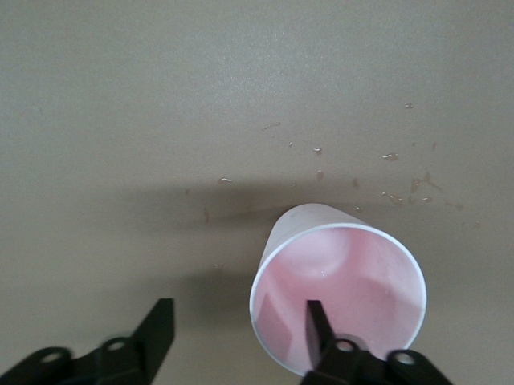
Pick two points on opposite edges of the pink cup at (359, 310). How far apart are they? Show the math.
Actual size: about 7.6 cm
Edge pixels: (259, 265), (415, 336)
Apparent size = sqrt((415 - 259)^2 + (336 - 265)^2) = 171 px
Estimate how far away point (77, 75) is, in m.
0.19
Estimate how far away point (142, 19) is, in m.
0.19
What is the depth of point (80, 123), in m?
0.20
